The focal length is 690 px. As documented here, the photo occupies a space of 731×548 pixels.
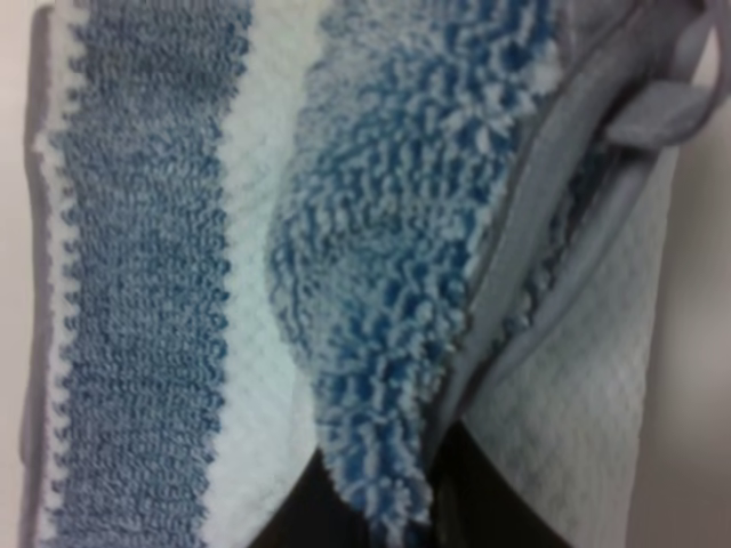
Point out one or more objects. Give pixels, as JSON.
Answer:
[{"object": "towel", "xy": [537, 193]}]

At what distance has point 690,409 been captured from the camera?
0.24m

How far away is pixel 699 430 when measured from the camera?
236mm
